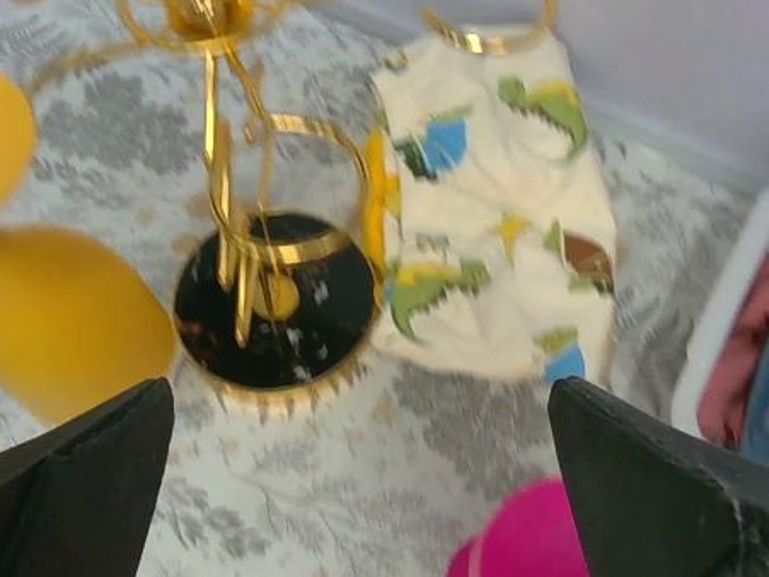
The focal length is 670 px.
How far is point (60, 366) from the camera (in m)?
0.282
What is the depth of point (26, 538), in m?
0.087
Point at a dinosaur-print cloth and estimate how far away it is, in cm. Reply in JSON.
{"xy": [498, 222], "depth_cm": 50.2}
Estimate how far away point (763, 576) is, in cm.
7.2
